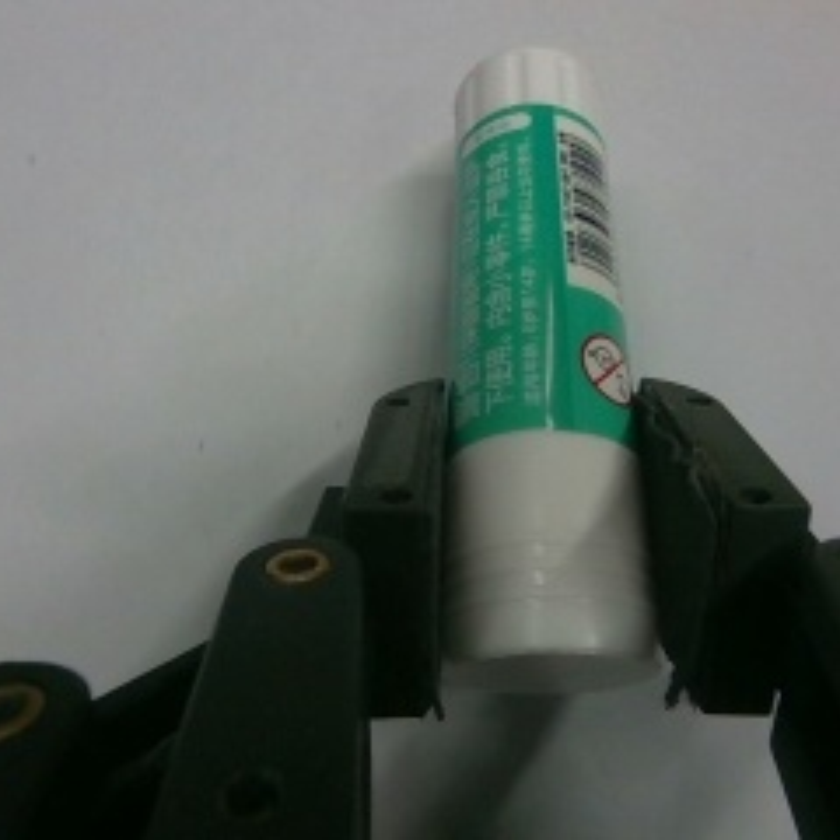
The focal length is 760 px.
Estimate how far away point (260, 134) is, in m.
0.148
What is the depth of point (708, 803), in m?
0.100
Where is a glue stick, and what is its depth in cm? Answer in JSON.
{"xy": [547, 614], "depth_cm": 7.1}
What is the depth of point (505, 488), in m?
0.077
